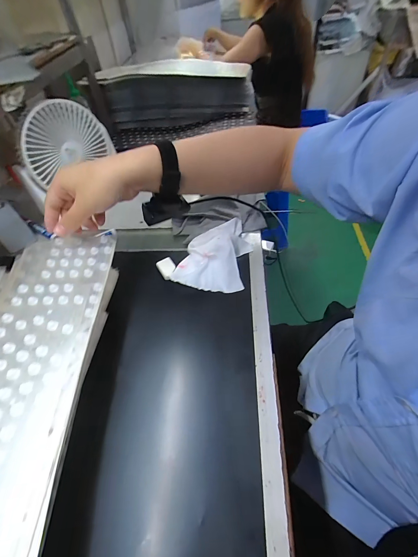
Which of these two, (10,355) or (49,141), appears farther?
(49,141)

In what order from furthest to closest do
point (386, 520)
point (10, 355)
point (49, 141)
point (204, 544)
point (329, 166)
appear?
point (49, 141) > point (386, 520) > point (329, 166) > point (10, 355) > point (204, 544)

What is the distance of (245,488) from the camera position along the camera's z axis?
250 millimetres

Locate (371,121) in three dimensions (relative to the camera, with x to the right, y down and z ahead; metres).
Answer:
(0.173, -0.168, 0.276)

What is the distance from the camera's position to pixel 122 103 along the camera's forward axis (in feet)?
2.446

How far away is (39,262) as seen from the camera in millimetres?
363

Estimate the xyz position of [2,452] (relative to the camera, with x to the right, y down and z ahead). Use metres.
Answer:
(-0.176, 0.148, 0.220)

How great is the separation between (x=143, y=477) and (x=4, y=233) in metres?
0.480

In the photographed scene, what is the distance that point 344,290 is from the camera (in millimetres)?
1484

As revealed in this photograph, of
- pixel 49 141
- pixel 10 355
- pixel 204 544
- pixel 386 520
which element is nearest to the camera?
pixel 204 544

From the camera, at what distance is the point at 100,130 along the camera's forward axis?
53.3 centimetres

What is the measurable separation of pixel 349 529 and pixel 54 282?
524 millimetres

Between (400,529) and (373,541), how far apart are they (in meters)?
0.040

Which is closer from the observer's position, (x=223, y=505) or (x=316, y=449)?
(x=223, y=505)

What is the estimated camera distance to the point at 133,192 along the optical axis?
35.2 cm

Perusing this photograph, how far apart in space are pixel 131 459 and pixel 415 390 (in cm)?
31.2

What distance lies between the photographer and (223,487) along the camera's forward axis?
257 mm

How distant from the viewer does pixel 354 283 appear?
1.471 m

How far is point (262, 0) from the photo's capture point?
1088 millimetres

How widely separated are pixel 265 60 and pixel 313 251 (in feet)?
3.068

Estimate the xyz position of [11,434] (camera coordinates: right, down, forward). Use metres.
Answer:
(-0.175, 0.138, 0.228)

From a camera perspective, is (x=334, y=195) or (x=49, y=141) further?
(x=49, y=141)

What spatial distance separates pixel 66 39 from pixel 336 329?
2.672ft
